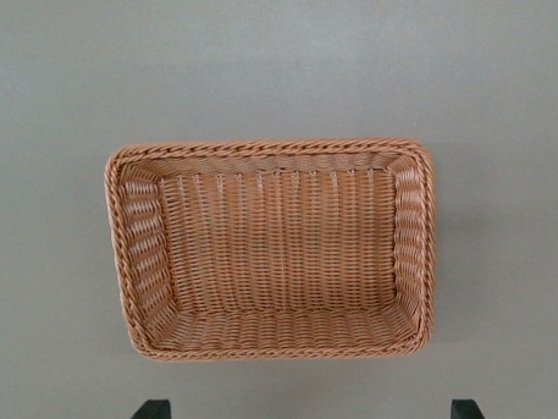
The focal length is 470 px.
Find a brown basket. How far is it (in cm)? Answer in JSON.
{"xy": [263, 249], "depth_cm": 56.6}
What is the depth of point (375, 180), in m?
0.55
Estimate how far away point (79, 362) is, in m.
0.60
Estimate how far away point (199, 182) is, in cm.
54.6
